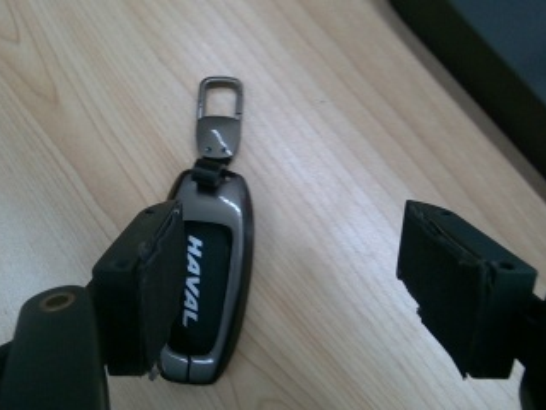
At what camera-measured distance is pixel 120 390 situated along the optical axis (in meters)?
0.157

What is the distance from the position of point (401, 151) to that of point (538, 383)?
0.419ft

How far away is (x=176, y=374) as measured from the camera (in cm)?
14.7

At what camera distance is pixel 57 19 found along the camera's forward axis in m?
0.185

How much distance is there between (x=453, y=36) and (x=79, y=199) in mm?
189

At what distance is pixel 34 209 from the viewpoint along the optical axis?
16.8 cm

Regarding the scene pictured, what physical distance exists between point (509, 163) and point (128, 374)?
187 mm

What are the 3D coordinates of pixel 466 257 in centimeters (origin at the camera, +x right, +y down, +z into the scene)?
(3.9, 1.1, 7.6)

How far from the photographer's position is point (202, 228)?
152 millimetres

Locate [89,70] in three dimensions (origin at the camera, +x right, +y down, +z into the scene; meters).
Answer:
(-0.092, -0.067, 0.181)

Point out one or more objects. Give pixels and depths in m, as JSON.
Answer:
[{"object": "car key fob", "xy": [207, 286], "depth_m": 0.150}, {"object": "wooden counter", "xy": [28, 128], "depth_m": 0.175}]

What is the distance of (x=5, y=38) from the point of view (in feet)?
0.598

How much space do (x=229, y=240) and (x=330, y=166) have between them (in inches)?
2.41

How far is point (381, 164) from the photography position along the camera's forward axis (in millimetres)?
178

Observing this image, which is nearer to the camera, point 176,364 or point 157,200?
point 176,364

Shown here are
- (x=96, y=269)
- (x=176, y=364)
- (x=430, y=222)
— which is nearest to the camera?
(x=96, y=269)

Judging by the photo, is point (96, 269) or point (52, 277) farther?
point (52, 277)

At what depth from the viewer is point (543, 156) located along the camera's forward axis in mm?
173
